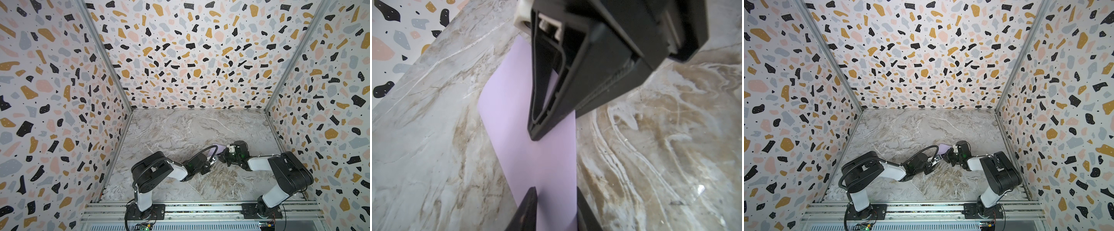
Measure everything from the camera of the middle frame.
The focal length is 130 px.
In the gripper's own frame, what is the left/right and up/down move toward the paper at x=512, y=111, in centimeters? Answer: left 4.3, up 3.5
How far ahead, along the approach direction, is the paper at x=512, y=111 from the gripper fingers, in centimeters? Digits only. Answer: 6.6
